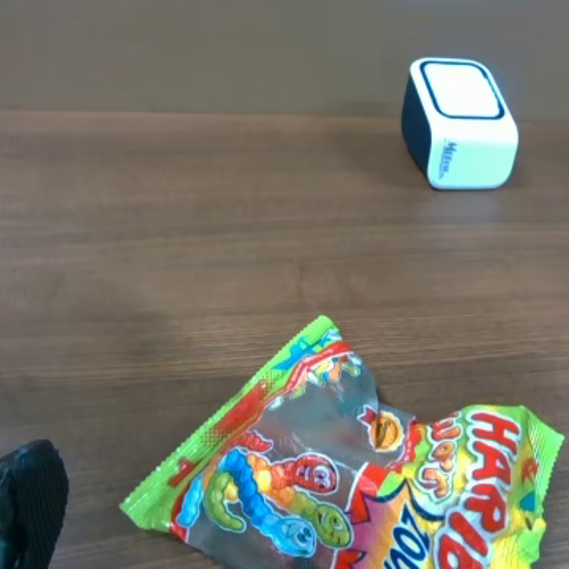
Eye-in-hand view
do i go right to grab the white barcode scanner at 459,127? (yes/no) Yes
How far is the white barcode scanner at 459,127 from where the picture was taken? I need it in centimeters. 46.6
